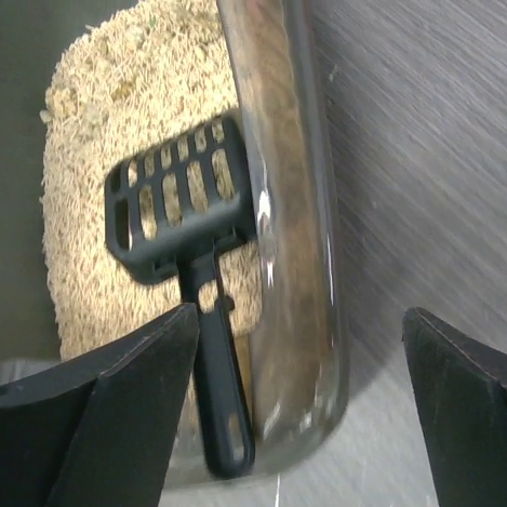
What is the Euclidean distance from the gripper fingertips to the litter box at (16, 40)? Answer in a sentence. The Euclidean distance from the gripper fingertips to the litter box is 323 mm.
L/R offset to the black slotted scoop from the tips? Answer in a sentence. Centering the tool tip on the black slotted scoop calls for a sideways translation of 62 mm left.
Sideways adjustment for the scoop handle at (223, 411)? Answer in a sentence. The side offset from the fingertips to the scoop handle works out to 34 mm left.
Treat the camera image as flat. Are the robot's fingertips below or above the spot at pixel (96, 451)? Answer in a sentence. In the camera image, the robot's fingertips are above the spot at pixel (96, 451).
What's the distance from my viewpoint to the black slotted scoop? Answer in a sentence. Relative to the camera, the black slotted scoop sits at a depth of 226 mm.
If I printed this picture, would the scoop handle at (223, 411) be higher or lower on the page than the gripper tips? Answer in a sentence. The scoop handle at (223, 411) is lower in the picture.
